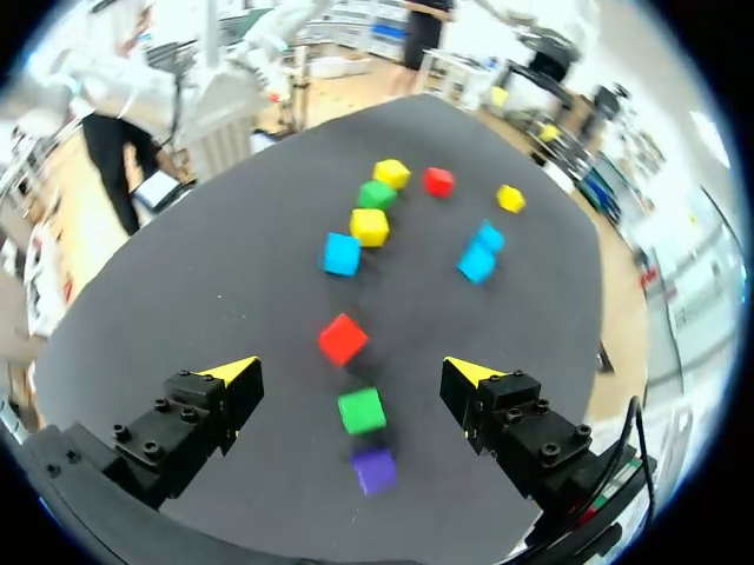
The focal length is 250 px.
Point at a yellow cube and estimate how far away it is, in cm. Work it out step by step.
Location: (370, 228)
Edge pixels: (350, 227), (388, 227)
Size in the image = 388 - 350 = 38 px
Real size ≈ 4.0 cm
Depth = focal length * real size / size in the image = 250 * 4.0 / 38 = 26.3 cm
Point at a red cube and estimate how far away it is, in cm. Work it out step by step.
Location: (342, 340)
Edge pixels: (327, 326), (355, 353)
Size in the image = sqrt((355 - 327)^2 + (353 - 326)^2) = 39 px
Real size ≈ 3.2 cm
Depth = focal length * real size / size in the image = 250 * 3.2 / 39 = 20.5 cm
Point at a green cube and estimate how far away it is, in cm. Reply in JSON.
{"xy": [362, 414], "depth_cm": 17.0}
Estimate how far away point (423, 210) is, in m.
0.322
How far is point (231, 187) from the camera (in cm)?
29.1
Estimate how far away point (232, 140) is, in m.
0.520
